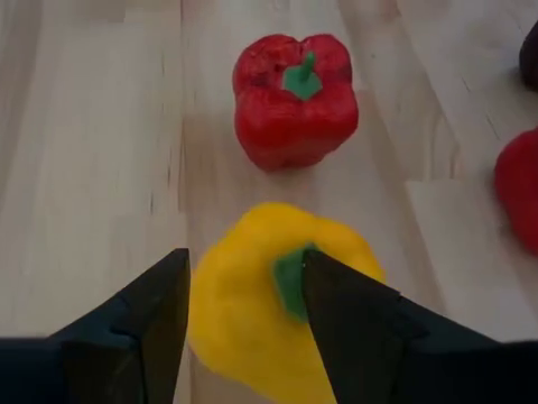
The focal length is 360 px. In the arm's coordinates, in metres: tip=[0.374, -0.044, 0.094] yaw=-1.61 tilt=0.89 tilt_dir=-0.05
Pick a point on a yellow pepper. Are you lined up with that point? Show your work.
Yellow pepper: at (251, 340)
Going straight down, the gripper lands at: (248, 281)
Error right in the picture ≈ 0.001 m
Error up in the picture ≈ -0.017 m
Picture right, in the arm's axes = (cos(yaw), sin(yaw)) = (cos(-1.61), sin(-1.61)) = (-0.039, -0.999)
Picture up, in the arm's axes = (-sin(yaw), cos(yaw)) = (0.999, -0.039)
Move = error right * picture right + error up * picture up = 0.001 * (-0.039, -0.999) + (-0.017) * (0.999, -0.039) = (-0.017, 0.000) m
Target = tip + move = (0.374, -0.044) + (-0.017, 0.000) = (0.357, -0.044) m
Length of the move = sqrt((-0.017)^2 + 0.000^2) = 0.017 m
Lined up (within 0.02 m)? 0.017 < 0.02, so yes
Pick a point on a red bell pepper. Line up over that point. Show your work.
Red bell pepper: at (535, 162)
Going straight down, the gripper lands at: (248, 281)
Error right in the picture ≈ 0.162 m
Error up in the picture ≈ 0.080 m
Picture right, in the arm's axes = (cos(yaw), sin(yaw)) = (cos(-1.61), sin(-1.61)) = (-0.039, -0.999)
Picture up, in the arm's axes = (-sin(yaw), cos(yaw)) = (0.999, -0.039)
Move = error right * picture right + error up * picture up = 0.162 * (-0.039, -0.999) + 0.080 * (0.999, -0.039) = (0.074, -0.165) m
Target = tip + move = (0.374, -0.044) + (0.074, -0.165) = (0.448, -0.209) m
Length of the move = sqrt(0.074^2 + (-0.165)^2) = 0.181 m
Lined up to begin with (within 0.02 m)? 0.181 >= 0.02, so no
